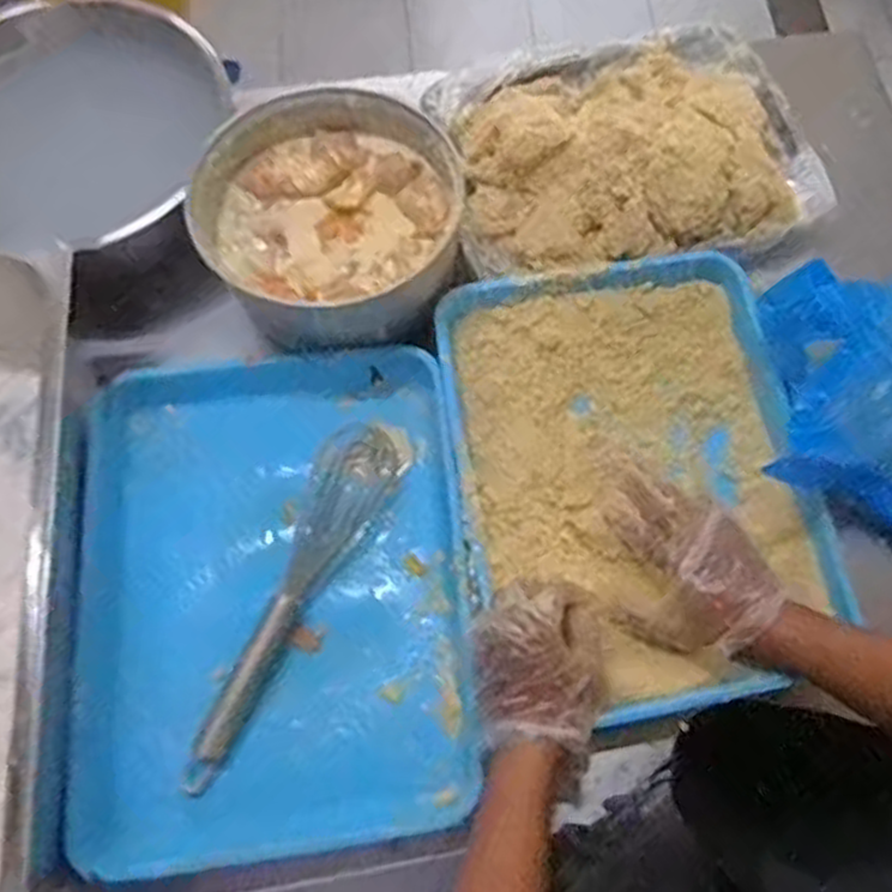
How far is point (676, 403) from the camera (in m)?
0.744
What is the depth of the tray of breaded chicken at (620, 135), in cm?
86.0
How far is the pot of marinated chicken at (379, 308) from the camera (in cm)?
79.3
